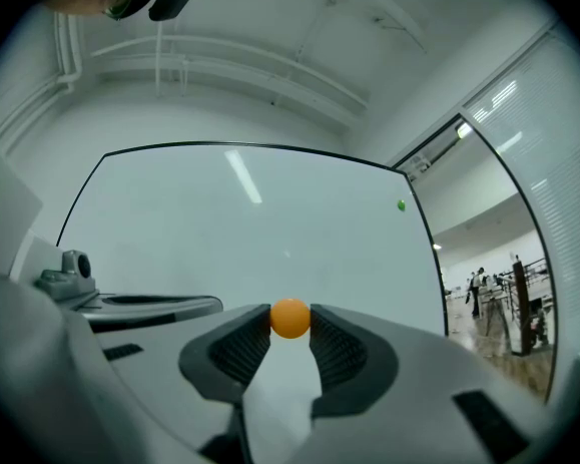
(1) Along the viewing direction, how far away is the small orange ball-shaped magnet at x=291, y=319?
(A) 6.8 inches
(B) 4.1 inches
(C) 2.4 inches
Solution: (B) 4.1 inches
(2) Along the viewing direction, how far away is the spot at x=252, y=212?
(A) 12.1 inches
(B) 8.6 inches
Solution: (A) 12.1 inches
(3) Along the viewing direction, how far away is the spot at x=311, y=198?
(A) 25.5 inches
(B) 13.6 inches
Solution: (B) 13.6 inches
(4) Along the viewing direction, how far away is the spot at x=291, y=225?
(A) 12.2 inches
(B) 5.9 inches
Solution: (A) 12.2 inches
